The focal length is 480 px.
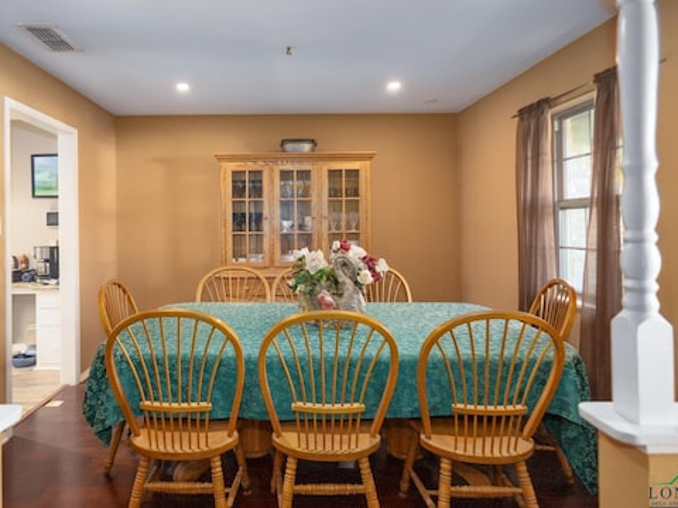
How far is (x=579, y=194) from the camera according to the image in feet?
10.8

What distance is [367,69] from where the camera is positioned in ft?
11.5

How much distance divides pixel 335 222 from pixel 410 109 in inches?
52.8

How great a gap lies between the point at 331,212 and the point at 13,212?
3.21 metres

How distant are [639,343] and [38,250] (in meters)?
5.02

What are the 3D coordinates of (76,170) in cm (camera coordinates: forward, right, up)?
(374, -215, 69)

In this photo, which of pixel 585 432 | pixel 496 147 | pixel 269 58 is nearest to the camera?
pixel 585 432

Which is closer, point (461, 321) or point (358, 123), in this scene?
point (461, 321)

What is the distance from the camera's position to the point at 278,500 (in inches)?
78.1

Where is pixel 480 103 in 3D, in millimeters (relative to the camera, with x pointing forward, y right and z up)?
(4428, 1270, 1360)

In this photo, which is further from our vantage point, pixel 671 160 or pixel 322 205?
pixel 322 205

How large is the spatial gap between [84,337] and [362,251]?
9.17ft

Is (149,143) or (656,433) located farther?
(149,143)

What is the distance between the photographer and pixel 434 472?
2.42m

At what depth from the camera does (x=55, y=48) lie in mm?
2861

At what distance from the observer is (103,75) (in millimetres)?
3413

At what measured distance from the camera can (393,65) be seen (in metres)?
3.44

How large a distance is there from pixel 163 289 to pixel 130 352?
2.89 metres

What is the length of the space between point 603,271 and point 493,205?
1624mm

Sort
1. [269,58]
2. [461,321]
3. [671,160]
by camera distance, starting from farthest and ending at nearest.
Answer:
[269,58] → [671,160] → [461,321]

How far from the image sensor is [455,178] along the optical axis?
4929mm

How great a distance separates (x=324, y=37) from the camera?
9.50 feet

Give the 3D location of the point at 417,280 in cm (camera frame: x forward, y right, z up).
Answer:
(494, 79, -27)
